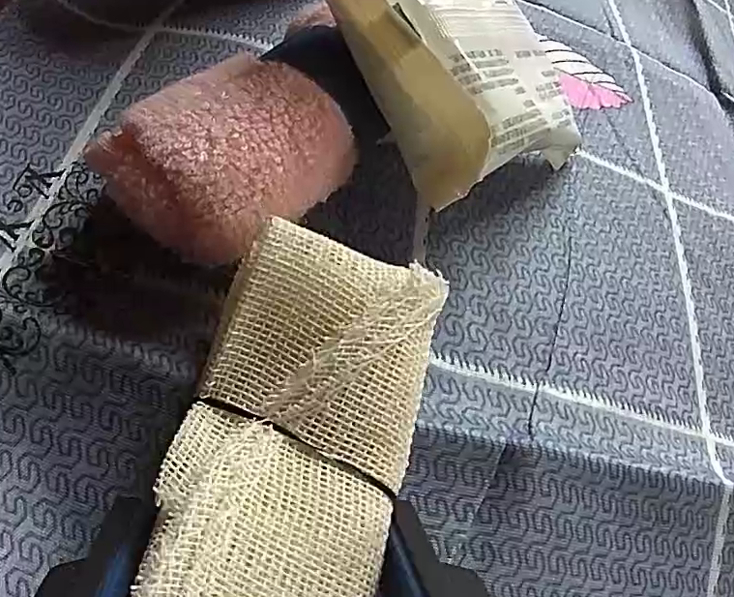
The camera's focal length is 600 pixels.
The range from the camera to the point at (650, 488) is 14 centimeters.
Between the point at (255, 183) and the point at (207, 14), the lens is nearest to the point at (255, 183).
The picture puts the point at (144, 104) at a depth of 13 centimeters.
From where the picture was taken, the point at (344, 332) is about 11 centimeters away.
The distance between the lens and the point at (440, 29) is 14 centimeters.
The segment joining the point at (144, 104) and the point at (344, 332) has a length of 7 centimeters.
The estimated depth of the point at (223, 120) from the camera is 12 centimeters.
